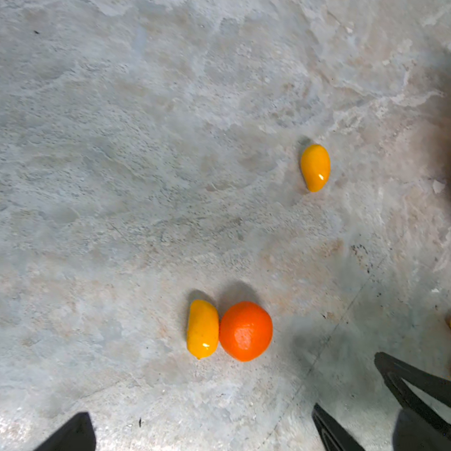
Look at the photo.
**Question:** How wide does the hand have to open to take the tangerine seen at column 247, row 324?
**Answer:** approx. 4.1 cm

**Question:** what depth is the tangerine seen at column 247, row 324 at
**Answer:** approx. 23.4 cm

